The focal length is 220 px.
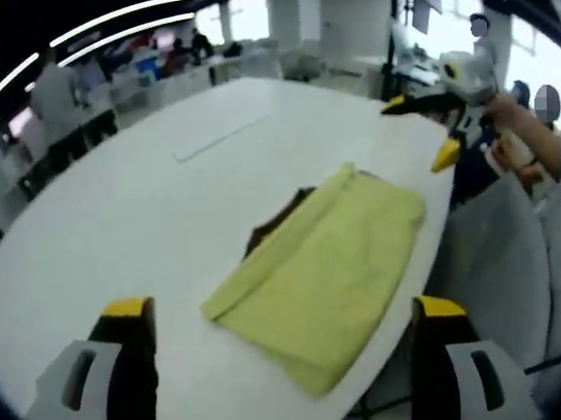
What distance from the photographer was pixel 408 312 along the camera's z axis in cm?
22.8

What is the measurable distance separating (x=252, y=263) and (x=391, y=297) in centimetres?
19.2

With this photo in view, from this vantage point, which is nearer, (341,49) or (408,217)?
(408,217)

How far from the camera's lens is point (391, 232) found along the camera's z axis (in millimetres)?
307

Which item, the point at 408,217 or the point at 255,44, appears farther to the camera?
the point at 255,44

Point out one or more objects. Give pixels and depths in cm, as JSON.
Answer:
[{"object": "dark template", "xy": [271, 224], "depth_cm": 32.7}, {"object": "white table", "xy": [150, 204], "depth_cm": 40.4}, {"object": "folded yellow-green garment", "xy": [325, 276], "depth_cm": 27.0}]

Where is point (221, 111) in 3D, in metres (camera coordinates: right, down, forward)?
(-0.221, -0.368, 0.738)

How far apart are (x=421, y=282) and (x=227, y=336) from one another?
0.894ft

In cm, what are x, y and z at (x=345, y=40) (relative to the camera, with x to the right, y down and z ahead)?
(139.6, -363.7, 349.4)

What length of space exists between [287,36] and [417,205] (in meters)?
4.572

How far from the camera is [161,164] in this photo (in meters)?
0.510

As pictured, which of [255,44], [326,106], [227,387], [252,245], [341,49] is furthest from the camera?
[341,49]

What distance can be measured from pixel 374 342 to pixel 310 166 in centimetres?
35.3

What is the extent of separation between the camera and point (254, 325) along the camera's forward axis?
226mm

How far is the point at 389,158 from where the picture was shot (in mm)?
463

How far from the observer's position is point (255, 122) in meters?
0.632

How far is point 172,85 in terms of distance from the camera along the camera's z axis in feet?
6.031

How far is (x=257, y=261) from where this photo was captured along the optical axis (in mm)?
284
